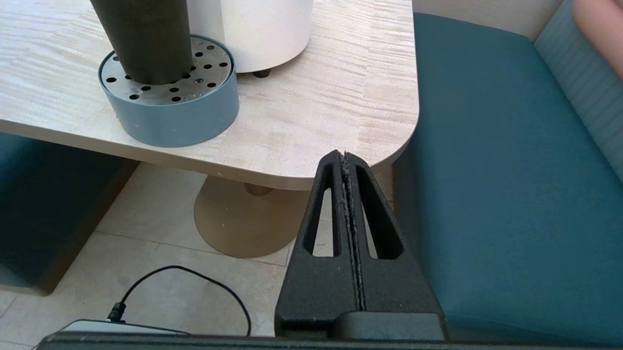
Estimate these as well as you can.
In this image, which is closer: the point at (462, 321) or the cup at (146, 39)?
That's the cup at (146, 39).
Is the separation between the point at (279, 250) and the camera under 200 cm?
yes
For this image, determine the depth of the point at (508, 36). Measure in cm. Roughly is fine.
It's roughly 104 cm from the lens.
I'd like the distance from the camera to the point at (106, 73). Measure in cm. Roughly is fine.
Close to 27 cm.
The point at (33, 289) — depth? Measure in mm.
742 mm or so.
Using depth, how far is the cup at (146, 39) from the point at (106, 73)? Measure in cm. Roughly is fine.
Best guess: 6 cm.
